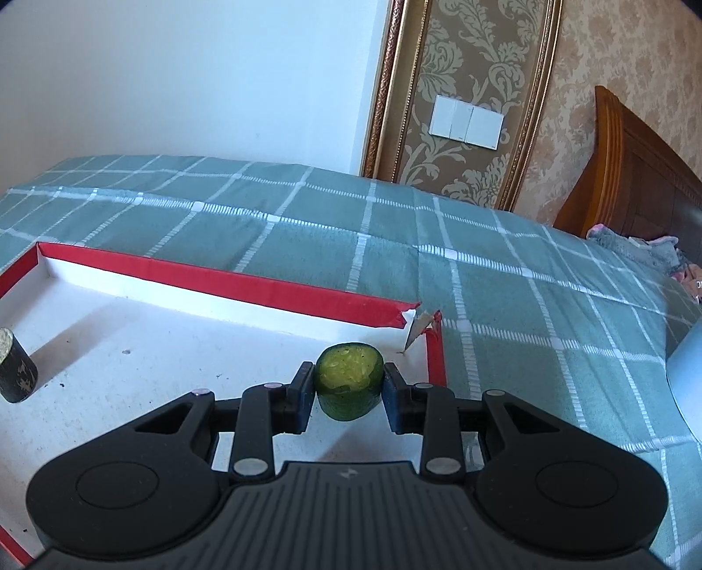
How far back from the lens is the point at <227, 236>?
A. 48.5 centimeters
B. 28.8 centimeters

B. 28.8 centimeters

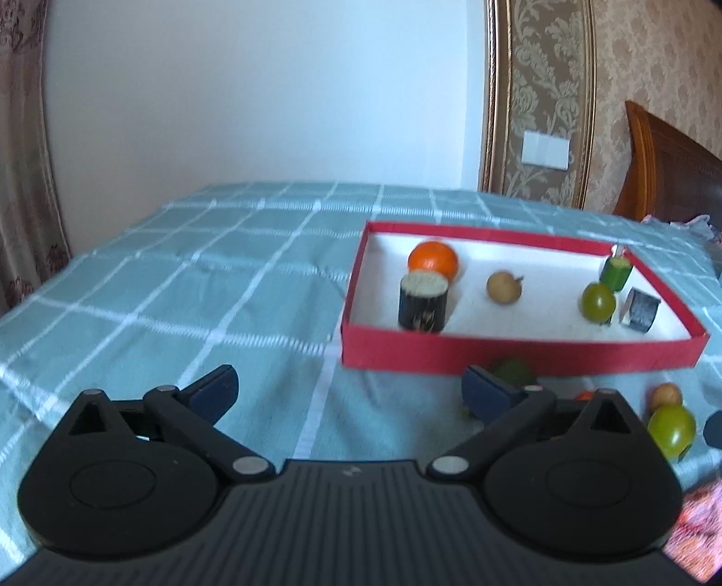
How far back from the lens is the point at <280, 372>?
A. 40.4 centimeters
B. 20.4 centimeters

B. 20.4 centimeters

